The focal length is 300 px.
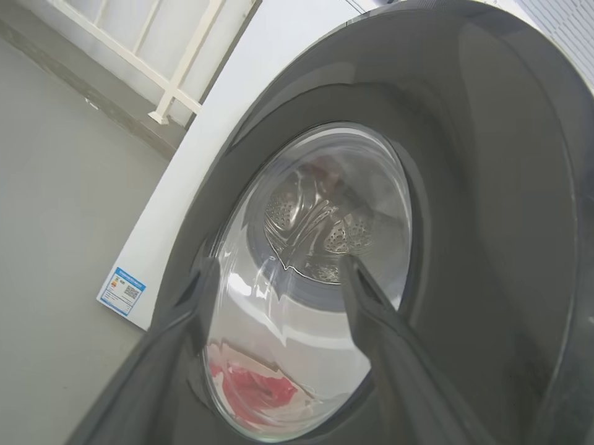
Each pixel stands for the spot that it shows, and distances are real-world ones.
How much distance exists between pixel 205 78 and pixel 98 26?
1.401 ft

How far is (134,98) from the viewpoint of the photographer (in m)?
1.18

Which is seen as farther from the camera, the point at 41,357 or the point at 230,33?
the point at 230,33

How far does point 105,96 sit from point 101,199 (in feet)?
1.65

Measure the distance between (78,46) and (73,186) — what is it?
0.76 meters

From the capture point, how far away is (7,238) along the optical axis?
0.55 meters

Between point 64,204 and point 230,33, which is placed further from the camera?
point 230,33

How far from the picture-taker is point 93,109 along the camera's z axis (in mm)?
1046

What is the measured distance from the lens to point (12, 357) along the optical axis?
1.439 feet

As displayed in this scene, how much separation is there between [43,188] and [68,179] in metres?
0.08

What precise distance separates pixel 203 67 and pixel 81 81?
0.43 meters

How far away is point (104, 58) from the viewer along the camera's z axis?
1158 millimetres

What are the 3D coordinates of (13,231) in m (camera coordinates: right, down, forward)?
(-0.587, 0.017, 0.574)

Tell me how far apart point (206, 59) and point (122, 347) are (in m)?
1.02

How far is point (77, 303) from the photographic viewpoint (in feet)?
1.89

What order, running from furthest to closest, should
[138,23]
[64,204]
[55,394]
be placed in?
1. [138,23]
2. [64,204]
3. [55,394]

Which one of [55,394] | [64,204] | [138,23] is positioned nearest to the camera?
[55,394]

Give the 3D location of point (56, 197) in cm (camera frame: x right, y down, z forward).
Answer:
(-59.2, -6.3, 70.1)

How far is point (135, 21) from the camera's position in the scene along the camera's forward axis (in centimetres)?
106.8

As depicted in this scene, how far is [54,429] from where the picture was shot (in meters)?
0.42

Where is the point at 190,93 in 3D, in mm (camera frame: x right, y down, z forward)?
(-416, -505, 1175)

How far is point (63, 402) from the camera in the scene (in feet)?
1.48
